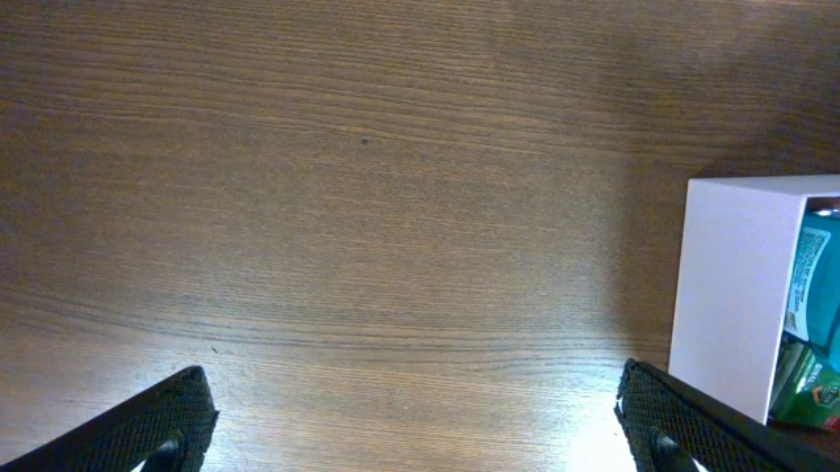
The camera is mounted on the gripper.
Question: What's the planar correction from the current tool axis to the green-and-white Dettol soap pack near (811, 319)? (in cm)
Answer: 19.6 centimeters right, 5.8 centimeters down

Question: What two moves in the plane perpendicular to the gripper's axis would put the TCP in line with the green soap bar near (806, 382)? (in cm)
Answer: 26.9 centimeters right, 14.9 centimeters down

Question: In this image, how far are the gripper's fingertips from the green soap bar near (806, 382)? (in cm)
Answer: About 34.3 centimeters

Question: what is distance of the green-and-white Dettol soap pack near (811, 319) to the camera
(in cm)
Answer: About 21.2 centimeters

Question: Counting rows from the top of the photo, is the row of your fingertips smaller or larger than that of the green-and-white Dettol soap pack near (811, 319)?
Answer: Larger

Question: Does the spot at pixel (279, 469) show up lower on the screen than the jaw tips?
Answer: Yes

